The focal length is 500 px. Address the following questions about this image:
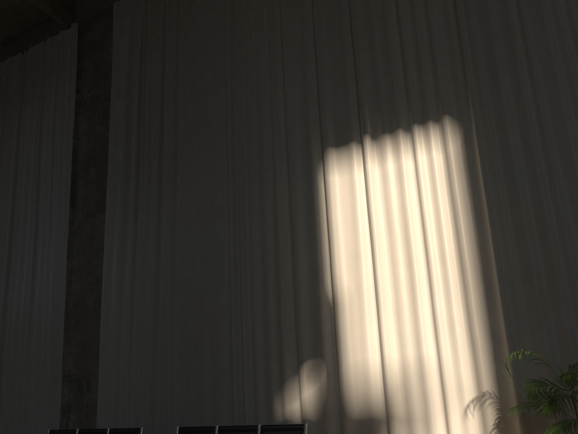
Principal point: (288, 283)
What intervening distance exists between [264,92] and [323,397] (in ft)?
15.1

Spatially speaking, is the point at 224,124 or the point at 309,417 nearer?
the point at 309,417

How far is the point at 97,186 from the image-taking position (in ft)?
29.9

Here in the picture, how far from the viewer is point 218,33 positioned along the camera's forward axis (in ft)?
26.9

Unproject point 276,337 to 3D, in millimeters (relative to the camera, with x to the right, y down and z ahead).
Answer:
(-172, 718, 6733)

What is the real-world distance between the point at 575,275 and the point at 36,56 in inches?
429

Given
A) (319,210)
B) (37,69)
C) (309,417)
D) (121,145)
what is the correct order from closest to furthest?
(309,417)
(319,210)
(121,145)
(37,69)

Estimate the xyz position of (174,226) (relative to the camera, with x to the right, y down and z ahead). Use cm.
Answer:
(-182, -92, 788)

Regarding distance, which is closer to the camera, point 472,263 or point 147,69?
point 472,263

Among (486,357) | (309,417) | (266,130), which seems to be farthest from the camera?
(266,130)

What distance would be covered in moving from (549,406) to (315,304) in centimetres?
300

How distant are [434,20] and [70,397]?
316 inches

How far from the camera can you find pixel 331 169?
6759mm

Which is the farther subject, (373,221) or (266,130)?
(266,130)

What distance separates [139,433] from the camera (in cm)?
654

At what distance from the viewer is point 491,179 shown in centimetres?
584

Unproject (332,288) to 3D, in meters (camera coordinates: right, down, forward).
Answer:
(0.58, 0.06, 6.53)

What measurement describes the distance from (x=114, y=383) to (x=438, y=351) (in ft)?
16.5

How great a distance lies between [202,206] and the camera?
768 cm

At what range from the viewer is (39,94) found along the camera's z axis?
10145mm

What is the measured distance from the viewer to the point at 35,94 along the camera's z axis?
33.6 feet

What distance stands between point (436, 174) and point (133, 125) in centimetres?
543

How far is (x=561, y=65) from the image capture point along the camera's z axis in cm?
570
